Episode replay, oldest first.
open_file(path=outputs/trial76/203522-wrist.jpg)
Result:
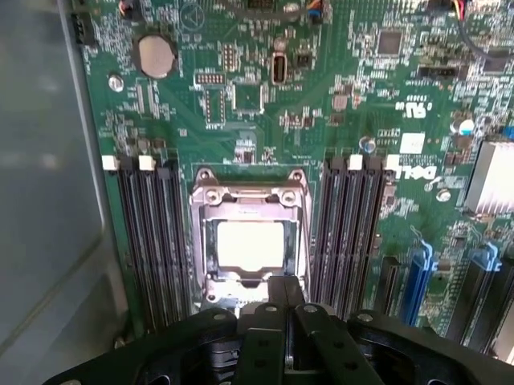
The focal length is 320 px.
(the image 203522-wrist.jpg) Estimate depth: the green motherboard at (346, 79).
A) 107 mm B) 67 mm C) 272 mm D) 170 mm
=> D
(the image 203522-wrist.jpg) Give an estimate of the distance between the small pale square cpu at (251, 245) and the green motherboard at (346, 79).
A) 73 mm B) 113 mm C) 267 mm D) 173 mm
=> B
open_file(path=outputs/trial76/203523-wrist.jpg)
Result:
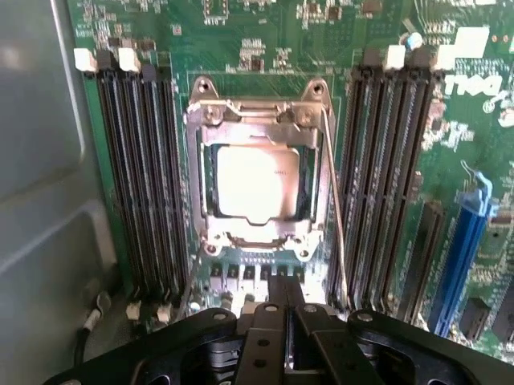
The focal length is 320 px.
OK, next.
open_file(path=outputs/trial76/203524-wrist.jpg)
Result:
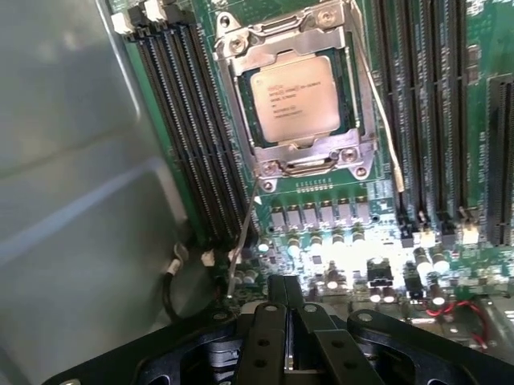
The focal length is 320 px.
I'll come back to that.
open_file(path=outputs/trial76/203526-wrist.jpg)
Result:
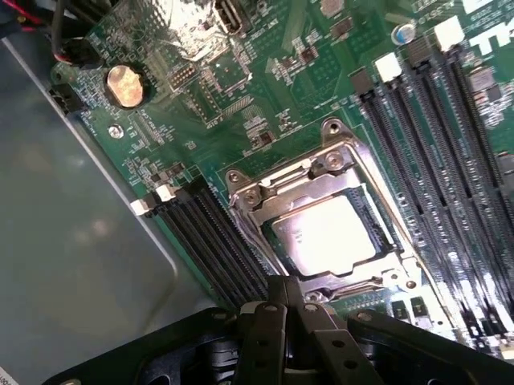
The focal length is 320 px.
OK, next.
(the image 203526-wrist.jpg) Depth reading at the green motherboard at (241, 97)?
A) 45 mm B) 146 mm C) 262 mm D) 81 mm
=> B
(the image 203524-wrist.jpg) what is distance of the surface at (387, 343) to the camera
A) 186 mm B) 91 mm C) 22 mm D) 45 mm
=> B
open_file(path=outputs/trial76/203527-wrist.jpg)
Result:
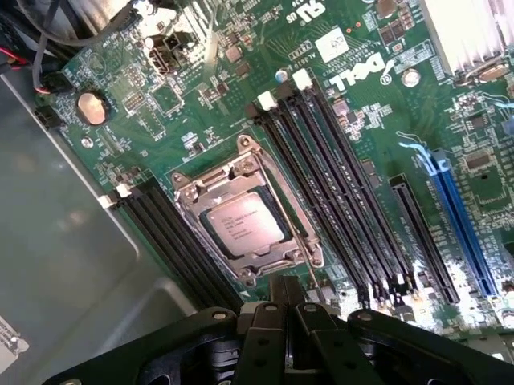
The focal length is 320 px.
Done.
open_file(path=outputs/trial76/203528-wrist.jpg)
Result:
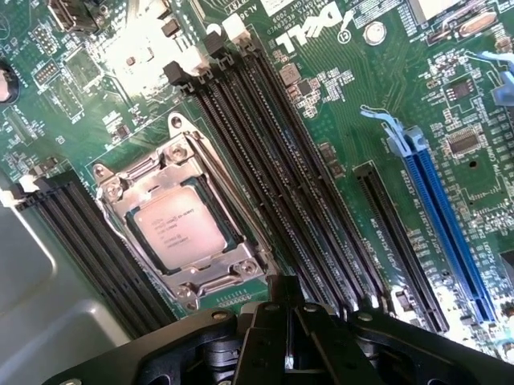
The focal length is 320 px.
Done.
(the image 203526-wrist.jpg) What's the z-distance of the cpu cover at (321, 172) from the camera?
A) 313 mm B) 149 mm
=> B
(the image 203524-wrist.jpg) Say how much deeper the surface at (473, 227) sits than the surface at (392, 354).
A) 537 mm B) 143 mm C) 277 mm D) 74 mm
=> D
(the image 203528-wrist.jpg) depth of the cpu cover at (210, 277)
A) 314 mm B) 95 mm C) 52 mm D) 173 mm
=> D
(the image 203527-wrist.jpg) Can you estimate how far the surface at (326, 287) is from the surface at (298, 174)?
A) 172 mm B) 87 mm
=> B
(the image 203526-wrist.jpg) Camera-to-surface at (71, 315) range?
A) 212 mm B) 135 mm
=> B
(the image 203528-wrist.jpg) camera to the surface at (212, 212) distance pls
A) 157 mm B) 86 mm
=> A
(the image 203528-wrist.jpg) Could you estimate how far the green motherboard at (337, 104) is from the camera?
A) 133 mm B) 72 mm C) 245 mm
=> A
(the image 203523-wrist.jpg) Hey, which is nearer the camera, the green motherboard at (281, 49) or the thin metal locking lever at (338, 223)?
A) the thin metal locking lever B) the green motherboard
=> B
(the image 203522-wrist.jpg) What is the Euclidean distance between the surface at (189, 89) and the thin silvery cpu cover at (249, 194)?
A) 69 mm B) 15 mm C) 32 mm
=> A
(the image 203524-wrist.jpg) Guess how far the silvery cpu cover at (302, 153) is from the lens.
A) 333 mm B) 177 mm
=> B
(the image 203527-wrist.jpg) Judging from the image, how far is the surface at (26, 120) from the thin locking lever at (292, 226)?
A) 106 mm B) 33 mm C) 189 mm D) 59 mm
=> C
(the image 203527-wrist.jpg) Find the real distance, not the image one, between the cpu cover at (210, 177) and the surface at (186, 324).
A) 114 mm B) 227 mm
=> A
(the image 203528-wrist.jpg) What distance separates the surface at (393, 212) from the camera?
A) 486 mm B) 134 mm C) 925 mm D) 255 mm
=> B
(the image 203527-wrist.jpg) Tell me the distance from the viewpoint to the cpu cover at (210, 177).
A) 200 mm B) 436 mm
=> A
